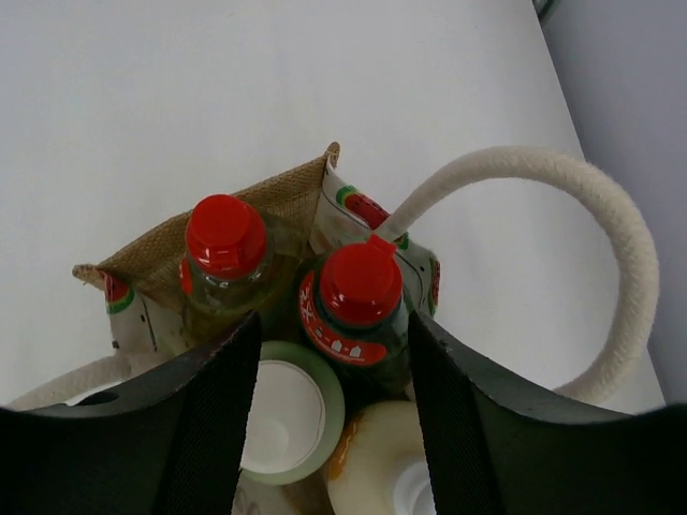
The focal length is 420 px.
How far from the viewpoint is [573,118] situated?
1.548 ft

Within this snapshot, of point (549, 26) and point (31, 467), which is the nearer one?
point (31, 467)

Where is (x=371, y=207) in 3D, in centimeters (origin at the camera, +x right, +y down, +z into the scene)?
(1.5, -2.8, 21.7)

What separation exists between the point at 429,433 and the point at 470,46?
451mm

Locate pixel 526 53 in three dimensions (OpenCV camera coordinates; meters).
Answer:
(0.201, -0.229, 0.457)

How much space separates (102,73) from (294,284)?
12.94 inches

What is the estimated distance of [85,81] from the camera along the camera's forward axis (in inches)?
15.17

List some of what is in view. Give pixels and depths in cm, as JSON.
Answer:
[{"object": "cream cylinder", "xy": [281, 412], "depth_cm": 18.0}, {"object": "red-capped bottle", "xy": [360, 288], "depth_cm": 14.4}]

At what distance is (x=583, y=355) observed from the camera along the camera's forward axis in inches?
14.37

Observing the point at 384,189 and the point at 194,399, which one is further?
the point at 384,189

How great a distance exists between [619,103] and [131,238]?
0.473 meters

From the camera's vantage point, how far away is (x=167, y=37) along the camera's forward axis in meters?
0.409

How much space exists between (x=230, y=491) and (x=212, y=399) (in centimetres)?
3.4

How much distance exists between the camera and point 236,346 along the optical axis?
11.3cm

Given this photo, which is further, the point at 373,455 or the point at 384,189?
the point at 384,189

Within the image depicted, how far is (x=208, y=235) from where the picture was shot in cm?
14.8

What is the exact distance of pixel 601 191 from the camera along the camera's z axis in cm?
10.7

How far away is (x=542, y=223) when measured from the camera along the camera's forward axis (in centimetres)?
39.8
